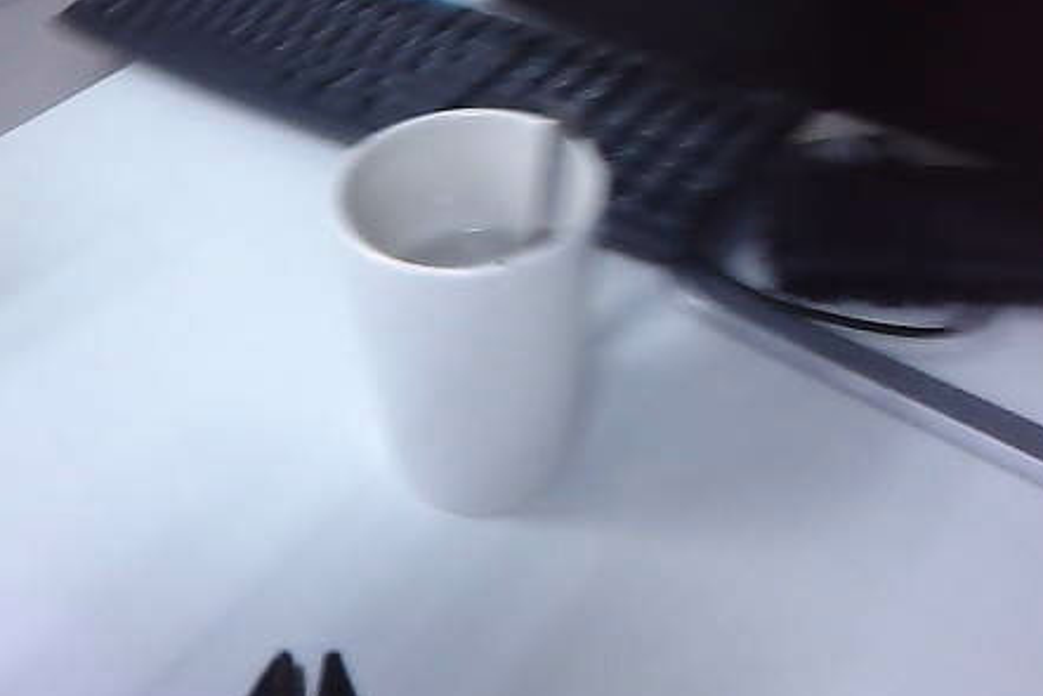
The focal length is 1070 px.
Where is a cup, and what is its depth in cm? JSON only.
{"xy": [468, 293], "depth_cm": 30.5}
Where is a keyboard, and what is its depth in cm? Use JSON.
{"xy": [345, 55], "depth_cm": 58.7}
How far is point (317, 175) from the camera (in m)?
0.547
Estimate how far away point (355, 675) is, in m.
0.339
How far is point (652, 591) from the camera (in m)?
0.353
